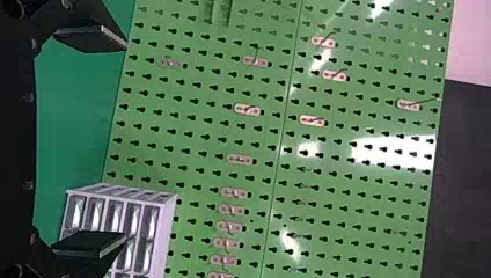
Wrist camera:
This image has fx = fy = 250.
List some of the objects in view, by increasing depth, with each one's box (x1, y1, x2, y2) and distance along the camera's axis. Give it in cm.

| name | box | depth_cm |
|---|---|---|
| white storage box | [60, 183, 177, 278] | 57.3 |
| green pegboard | [104, 0, 453, 278] | 75.8 |

